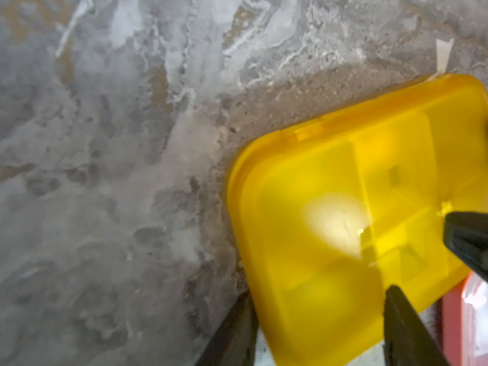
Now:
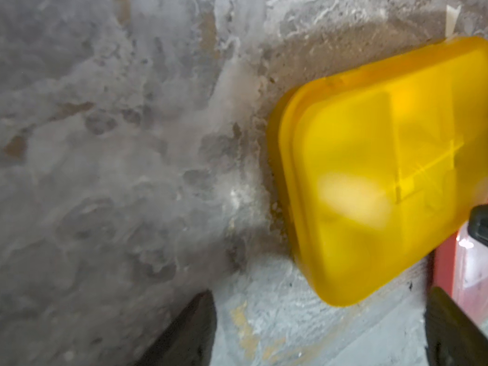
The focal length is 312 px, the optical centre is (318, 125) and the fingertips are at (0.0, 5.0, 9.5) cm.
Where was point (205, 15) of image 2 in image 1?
[155, 69]
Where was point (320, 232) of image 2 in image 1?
[277, 297]
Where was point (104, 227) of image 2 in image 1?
[46, 291]
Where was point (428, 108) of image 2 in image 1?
[408, 153]
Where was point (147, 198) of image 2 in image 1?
[93, 260]
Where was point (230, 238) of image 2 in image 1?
[190, 300]
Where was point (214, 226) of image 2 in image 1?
[171, 287]
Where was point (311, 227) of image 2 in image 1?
[266, 292]
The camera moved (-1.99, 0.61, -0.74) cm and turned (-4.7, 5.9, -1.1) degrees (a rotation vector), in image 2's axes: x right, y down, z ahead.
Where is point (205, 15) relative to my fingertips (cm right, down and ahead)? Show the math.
Same point in image 1: (155, 69)
Lens distortion: small
With the camera's turn undone = (155, 69) rotated by (4.7, -5.9, 1.1) degrees = (109, 34)
Shift in x = 109 - 205 = -96 px
Pixels from centre = 109 - 318 = -209 px
Depth = (focal length * move right - pixels from centre * move ahead) / shift = (312 * (-1.99) - (-209) * (-0.74)) / (-96) = (-620.88 - 154.66) / (-96) = -775.54 / (-96) = 8.1 cm
Right of the camera ~ -2.9 cm
Down from the camera ~ -2.7 cm
From the fingertips = (right, down, depth) - fingertips = (-2.9, -2.7, 8.1) - (0.0, 5.0, 9.5) = (-2.9, -7.7, -1.4) cm
Between the fingers? no
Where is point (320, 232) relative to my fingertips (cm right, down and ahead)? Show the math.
Same point in image 1: (277, 297)
Lens distortion: small
With the camera's turn undone = (277, 297) rotated by (4.7, -5.9, 1.1) degrees = (243, 267)
Shift in x = 243 - 320 = -77 px
Pixels from centre = 243 - 318 = -75 px
Depth = (focal length * move right - pixels from centre * move ahead) / shift = (312 * (-1.99) - (-75) * (-0.74)) / (-77) = (-620.88 - 55.5) / (-77) = -676.38 / (-77) = 8.8 cm
Right of the camera ~ 0.0 cm
Down from the camera ~ 2.8 cm
From the fingertips = (right, down, depth) - fingertips = (0.0, 2.8, 8.8) - (0.0, 5.0, 9.5) = (0.0, -2.2, -0.7) cm
Between the fingers? no
